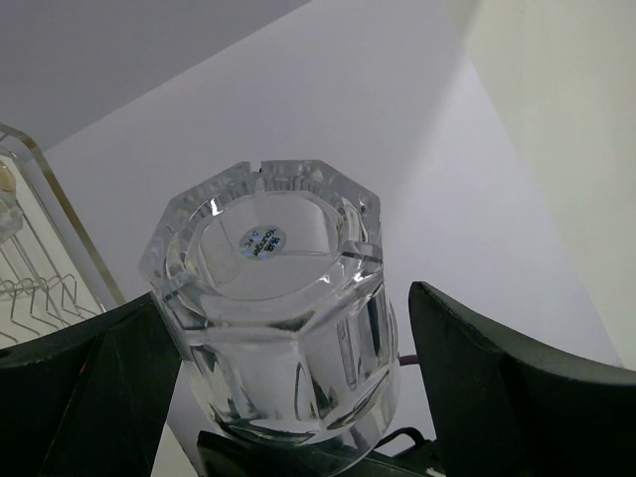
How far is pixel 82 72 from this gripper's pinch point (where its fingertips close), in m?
0.626

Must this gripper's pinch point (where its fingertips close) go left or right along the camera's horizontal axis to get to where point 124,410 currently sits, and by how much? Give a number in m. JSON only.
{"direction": "left", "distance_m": 0.042}

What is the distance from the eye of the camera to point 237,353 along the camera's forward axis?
9.2 centimetres

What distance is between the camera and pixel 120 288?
2.470 ft

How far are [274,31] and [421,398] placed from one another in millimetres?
782

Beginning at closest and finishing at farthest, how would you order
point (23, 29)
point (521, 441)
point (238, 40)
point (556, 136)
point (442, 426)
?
point (521, 441) < point (442, 426) < point (23, 29) < point (238, 40) < point (556, 136)

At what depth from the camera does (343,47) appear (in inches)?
29.70

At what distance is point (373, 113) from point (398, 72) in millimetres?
97

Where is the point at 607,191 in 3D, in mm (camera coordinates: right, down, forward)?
(638, -109, 843)

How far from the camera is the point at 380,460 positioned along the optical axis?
170 mm

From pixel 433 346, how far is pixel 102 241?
0.776 meters

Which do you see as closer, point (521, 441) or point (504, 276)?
point (521, 441)

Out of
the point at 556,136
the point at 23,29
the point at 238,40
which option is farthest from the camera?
the point at 556,136

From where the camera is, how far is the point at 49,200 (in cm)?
74.2

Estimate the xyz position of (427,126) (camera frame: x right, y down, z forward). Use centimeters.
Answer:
(22.0, -22.6, 76.7)

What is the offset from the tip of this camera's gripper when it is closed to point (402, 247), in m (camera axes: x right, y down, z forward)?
(0.177, -0.004, 0.625)

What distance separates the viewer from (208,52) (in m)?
0.719

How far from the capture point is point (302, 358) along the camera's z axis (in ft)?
0.303

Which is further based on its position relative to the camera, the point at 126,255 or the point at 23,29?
the point at 126,255

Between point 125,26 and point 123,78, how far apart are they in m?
0.125

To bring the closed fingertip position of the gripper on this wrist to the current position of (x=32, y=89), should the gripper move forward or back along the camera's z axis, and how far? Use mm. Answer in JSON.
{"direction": "forward", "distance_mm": 420}

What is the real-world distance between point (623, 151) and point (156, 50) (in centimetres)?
96.4

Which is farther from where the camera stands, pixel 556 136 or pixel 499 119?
pixel 556 136

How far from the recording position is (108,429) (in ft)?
0.293

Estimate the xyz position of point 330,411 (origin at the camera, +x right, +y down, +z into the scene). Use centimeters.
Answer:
(0.4, 4.9, 11.0)

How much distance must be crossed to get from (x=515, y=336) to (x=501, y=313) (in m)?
0.776

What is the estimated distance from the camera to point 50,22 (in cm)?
47.8
